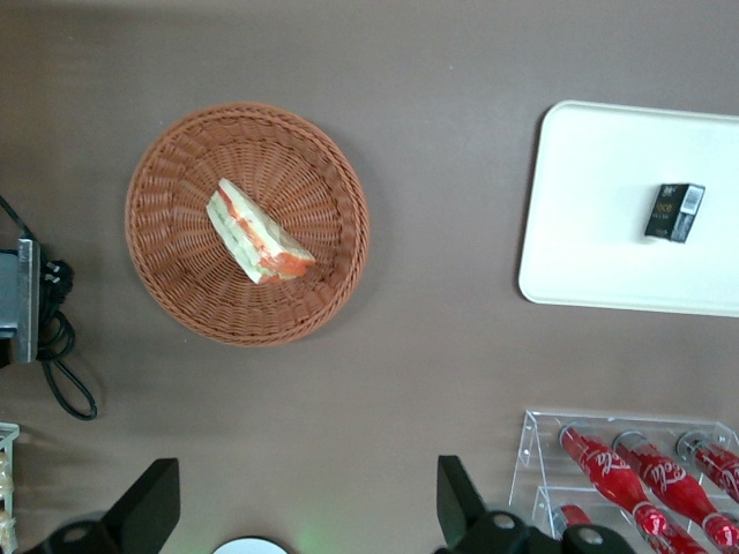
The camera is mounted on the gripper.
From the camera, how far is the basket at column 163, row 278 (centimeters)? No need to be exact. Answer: 56 centimeters or so.
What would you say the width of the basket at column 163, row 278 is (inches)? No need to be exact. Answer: Around 11 inches across.
